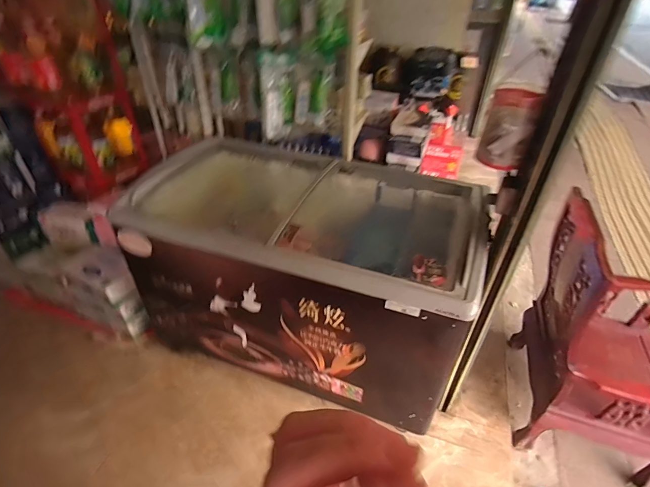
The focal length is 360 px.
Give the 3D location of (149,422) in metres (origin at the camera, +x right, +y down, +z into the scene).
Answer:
(-0.719, 0.741, 1.461)

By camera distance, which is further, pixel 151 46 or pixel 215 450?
pixel 151 46

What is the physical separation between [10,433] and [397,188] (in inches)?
71.11

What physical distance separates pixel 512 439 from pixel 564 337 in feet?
1.65

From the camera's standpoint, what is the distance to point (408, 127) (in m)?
2.03

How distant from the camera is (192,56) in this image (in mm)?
1621

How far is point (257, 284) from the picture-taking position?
1182 millimetres

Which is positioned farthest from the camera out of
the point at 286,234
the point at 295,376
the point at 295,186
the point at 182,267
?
the point at 295,186

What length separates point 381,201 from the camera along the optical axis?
1.48m

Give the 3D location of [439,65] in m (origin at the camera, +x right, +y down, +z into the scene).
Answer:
(0.794, -1.228, 2.502)

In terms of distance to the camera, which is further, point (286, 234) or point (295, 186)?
point (295, 186)

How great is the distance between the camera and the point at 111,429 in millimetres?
1441

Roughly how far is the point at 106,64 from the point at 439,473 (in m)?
2.32

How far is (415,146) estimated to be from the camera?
207.5 cm

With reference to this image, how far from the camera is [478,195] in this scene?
1.29 meters

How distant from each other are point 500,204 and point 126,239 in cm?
124.3

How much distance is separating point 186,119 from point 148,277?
2.882ft

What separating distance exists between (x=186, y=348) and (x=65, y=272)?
70.4 cm

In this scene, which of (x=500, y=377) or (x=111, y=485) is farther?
(x=500, y=377)

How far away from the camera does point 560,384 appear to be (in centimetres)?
124.7

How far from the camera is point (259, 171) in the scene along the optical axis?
154.9 centimetres

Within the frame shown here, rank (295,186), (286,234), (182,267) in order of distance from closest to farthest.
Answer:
1. (286,234)
2. (182,267)
3. (295,186)

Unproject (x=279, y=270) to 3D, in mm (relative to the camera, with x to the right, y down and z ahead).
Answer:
(-137, 86, 1089)
